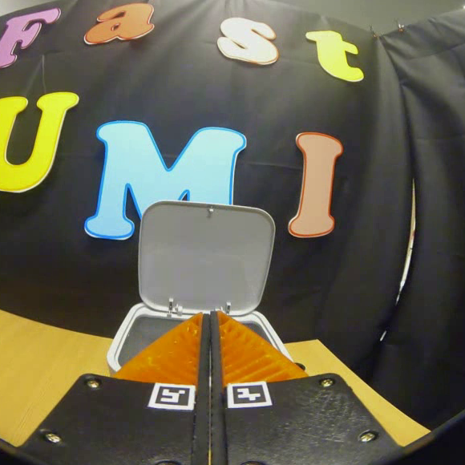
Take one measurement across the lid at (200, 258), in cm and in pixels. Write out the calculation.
Physical size ~ 18.5 cm
Edges: (139, 253), (269, 264)
Size in the image = sqrt((269 - 139)**2 + (264 - 253)**2) = 130 px
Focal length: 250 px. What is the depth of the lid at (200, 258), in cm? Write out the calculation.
Depth = focal length * physical size / size in the image = 250 * 18.5 / 130 = 35.6 cm
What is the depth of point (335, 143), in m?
0.604
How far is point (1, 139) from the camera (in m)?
0.488
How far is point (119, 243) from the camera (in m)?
0.537
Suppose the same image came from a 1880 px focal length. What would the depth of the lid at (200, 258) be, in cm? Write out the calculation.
Depth = focal length * physical size / size in the image = 1880 * 18.5 / 130 = 267.5 cm
